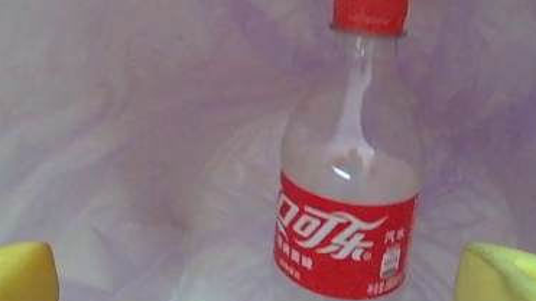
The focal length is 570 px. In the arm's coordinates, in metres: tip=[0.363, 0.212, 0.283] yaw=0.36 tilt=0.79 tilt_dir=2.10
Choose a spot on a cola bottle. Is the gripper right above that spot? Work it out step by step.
Cola bottle: at (350, 220)
Where the gripper would land: (315, 258)
Offset right in the image ≈ 0.015 m
Offset up in the image ≈ 0.016 m
Image right, in the arm's axes = (cos(yaw), sin(yaw)) = (cos(0.36), sin(0.36)) = (0.936, 0.352)
Image up, in the arm's axes = (-sin(yaw), cos(yaw)) = (-0.352, 0.936)
Move = offset right × image right + offset up × image up = 0.015 × (0.936, 0.352) + 0.016 × (-0.352, 0.936) = (0.008, 0.020) m
Goal = tip + move = (0.363, 0.212) + (0.008, 0.020) = (0.371, 0.232) m
Distance to move = √(0.008² + 0.020²) = 0.022 m
Lined up (within 0.02 m)? 0.022 ≥ 0.02, so no
